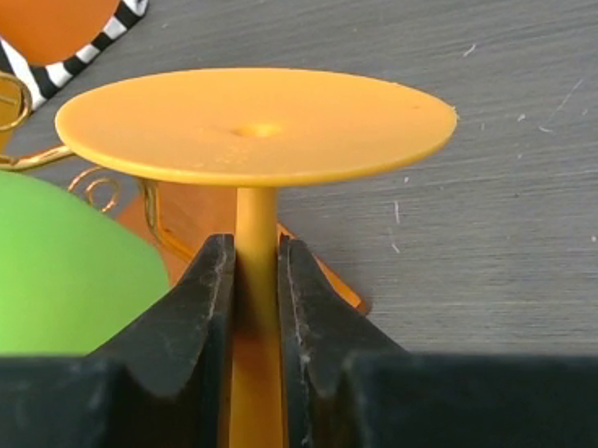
Relative to the spot at <49, 325>, the spot at <420, 229> is further back by 0.221 meters.
For the spot at <121, 103> versus the spot at <31, 33>, closer to the camera is the spot at <121, 103>.
From the lens, the spot at <485, 192> is about 0.422 meters away.
From where the picture was taken, the spot at <153, 17> is about 0.644 meters away.
In camera coordinates, the spot at <504, 320> has a depth of 0.386 meters.
